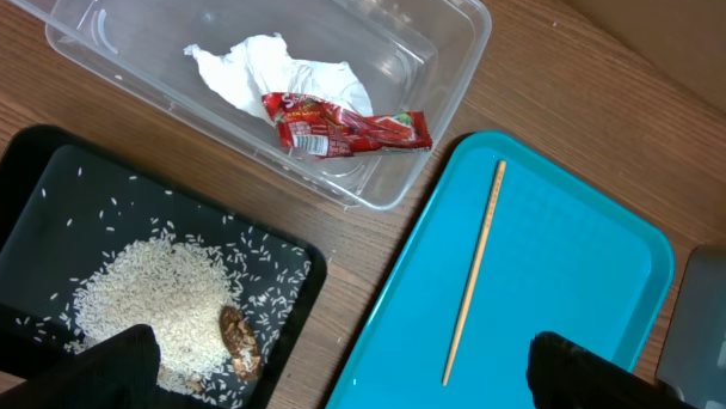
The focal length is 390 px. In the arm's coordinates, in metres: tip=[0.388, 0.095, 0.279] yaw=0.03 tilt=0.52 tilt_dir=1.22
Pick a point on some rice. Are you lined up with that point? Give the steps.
Rice: pixel (161, 287)
Where the gripper would land: (282, 249)
Error right in the image: about -0.107 m
Error up in the image: about -0.034 m
Image right, in the arm's axes = (cos(yaw), sin(yaw)) = (cos(0.03), sin(0.03)) = (1.000, 0.030)
Image up, in the arm's axes = (-sin(yaw), cos(yaw)) = (-0.030, 1.000)
Move = error right * image right + error up * image up = -0.107 * (1.000, 0.030) + (-0.034) * (-0.030, 1.000) = (-0.106, -0.037) m
New position = tip + move = (0.388, 0.095) + (-0.106, -0.037) = (0.282, 0.058) m
Length of the move = sqrt((-0.106)^2 + (-0.037)^2) = 0.112 m
Lined up (within 0.02 m)? 0.112 >= 0.02, so no
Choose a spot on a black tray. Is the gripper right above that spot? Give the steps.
Black tray: pixel (45, 156)
Where the gripper would land: (282, 249)
Error right in the image: about -0.203 m
Error up in the image: about 0.080 m
Image right, in the arm's axes = (cos(yaw), sin(yaw)) = (cos(0.03), sin(0.03)) = (1.000, 0.030)
Image up, in the arm's axes = (-sin(yaw), cos(yaw)) = (-0.030, 1.000)
Move = error right * image right + error up * image up = -0.203 * (1.000, 0.030) + 0.080 * (-0.030, 1.000) = (-0.205, 0.074) m
New position = tip + move = (0.388, 0.095) + (-0.205, 0.074) = (0.183, 0.169) m
Length of the move = sqrt((-0.205)^2 + 0.074^2) = 0.218 m
Lined up (within 0.02 m)? 0.218 >= 0.02, so no
